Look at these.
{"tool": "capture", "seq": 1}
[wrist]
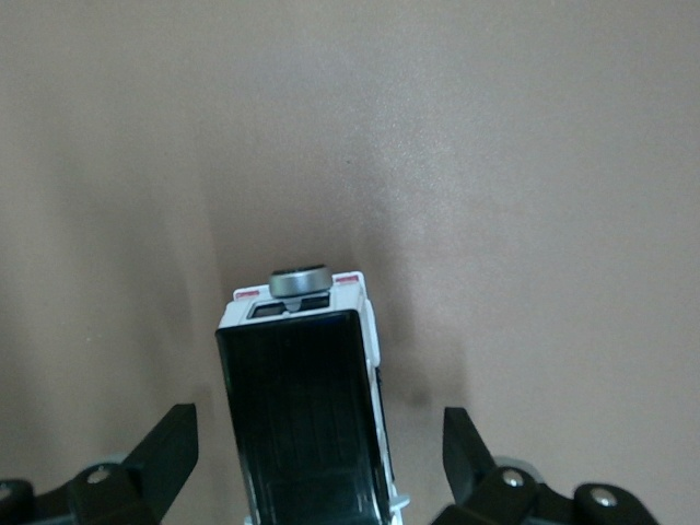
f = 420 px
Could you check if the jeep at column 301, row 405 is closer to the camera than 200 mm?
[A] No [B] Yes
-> [B]
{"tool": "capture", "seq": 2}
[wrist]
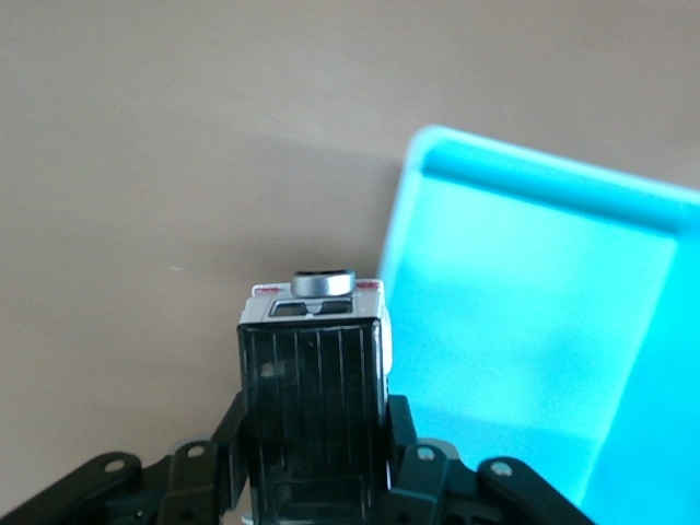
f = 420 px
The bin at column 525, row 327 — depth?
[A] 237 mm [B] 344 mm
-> [B]
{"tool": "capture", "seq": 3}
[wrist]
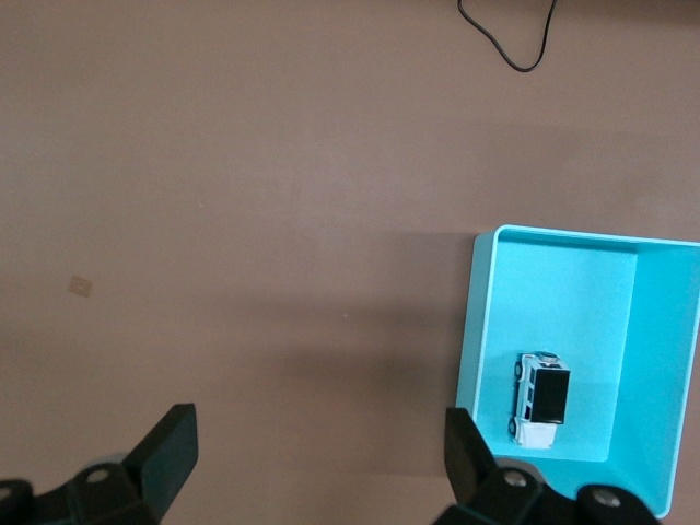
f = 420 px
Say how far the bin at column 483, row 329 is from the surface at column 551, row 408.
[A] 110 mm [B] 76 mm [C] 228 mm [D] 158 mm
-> [D]
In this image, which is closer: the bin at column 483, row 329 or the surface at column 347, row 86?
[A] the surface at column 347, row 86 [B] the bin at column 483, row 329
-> [B]
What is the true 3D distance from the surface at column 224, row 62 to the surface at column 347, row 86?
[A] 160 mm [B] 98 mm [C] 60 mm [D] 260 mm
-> [A]
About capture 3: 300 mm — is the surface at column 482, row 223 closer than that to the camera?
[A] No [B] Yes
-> [A]
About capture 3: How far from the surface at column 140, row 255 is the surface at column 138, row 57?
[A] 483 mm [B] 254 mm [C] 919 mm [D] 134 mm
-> [B]
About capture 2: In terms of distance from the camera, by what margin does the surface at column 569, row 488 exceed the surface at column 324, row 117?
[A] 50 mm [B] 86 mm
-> [A]
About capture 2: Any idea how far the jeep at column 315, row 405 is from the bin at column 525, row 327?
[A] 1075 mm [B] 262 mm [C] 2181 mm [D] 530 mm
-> [B]
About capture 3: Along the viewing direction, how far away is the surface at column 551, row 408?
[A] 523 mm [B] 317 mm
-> [A]
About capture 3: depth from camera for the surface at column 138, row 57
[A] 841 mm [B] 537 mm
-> [B]
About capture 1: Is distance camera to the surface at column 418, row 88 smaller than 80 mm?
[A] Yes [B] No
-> [B]
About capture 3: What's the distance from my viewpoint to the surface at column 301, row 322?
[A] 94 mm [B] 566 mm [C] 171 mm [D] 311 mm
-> [B]
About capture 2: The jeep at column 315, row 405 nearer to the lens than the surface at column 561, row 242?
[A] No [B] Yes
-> [B]
